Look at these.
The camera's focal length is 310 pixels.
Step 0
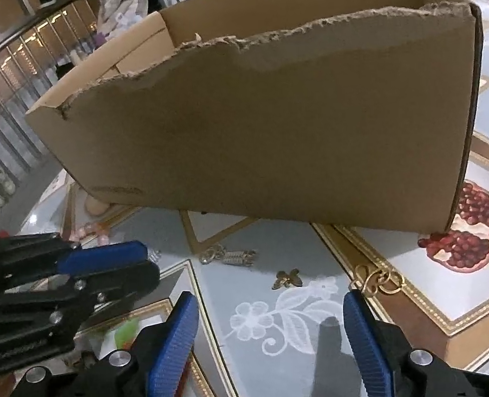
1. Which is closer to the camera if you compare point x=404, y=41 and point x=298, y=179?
point x=404, y=41
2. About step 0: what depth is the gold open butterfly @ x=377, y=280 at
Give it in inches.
Approximately 5.1 in.
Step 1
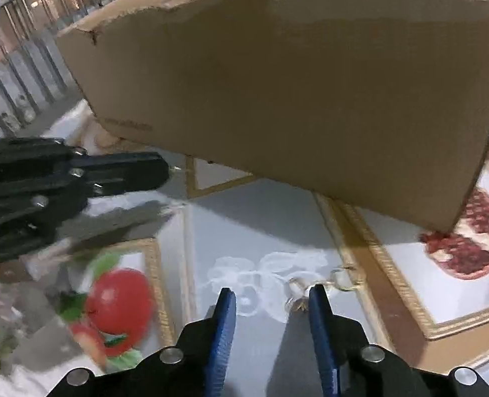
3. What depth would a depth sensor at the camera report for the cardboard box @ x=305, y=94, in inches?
It's 4.6 in away.
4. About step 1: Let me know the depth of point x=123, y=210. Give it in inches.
The depth is 7.6 in.
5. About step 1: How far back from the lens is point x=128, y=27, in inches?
About 5.4 in from the camera.
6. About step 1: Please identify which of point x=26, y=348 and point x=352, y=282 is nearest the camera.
It's point x=352, y=282.
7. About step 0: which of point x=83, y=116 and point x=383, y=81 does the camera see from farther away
Point x=83, y=116 is deeper.
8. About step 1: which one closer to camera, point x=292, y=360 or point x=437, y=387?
Point x=437, y=387 is nearer.
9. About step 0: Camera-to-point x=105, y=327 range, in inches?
It's about 6.8 in away.
